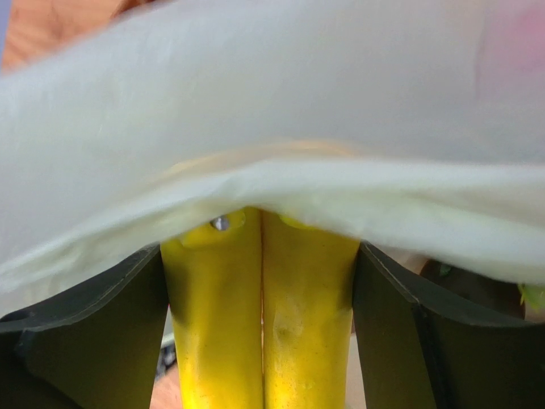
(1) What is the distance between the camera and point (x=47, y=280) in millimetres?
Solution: I'd say 295 millimetres.
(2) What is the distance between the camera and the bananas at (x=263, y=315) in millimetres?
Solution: I'd say 122 millimetres.
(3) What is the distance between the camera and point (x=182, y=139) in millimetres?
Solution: I'd say 293 millimetres.
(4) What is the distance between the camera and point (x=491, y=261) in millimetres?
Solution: I'd say 221 millimetres.
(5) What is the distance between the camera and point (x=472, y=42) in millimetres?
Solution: I'd say 239 millimetres.
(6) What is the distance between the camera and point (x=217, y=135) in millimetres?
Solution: I'd say 291 millimetres.
